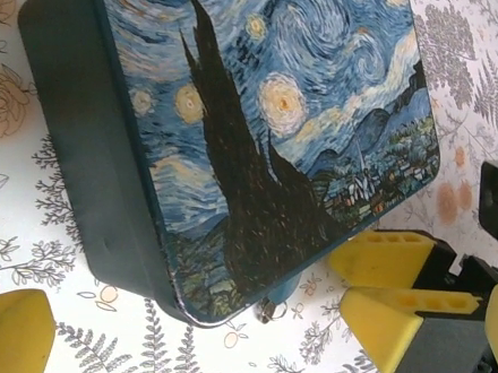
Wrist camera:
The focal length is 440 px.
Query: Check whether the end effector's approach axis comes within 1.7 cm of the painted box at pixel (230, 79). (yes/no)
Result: No.
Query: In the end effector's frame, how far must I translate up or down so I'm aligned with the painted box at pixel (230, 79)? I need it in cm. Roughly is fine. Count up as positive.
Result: 3
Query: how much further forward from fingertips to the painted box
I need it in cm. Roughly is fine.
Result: 7
